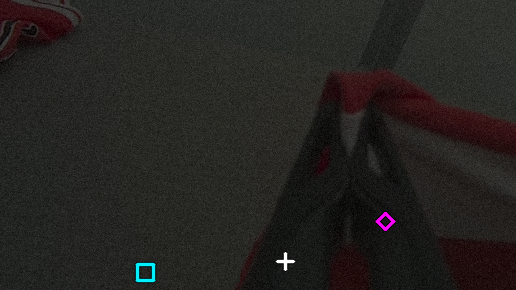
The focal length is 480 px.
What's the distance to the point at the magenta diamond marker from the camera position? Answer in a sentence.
The camera is separated from the point at the magenta diamond marker by 0.070 meters.

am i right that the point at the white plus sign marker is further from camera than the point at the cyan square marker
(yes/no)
no

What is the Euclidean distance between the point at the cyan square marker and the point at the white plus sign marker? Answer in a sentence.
The straight-line distance between the point at the cyan square marker and the point at the white plus sign marker is 0.206 meters.

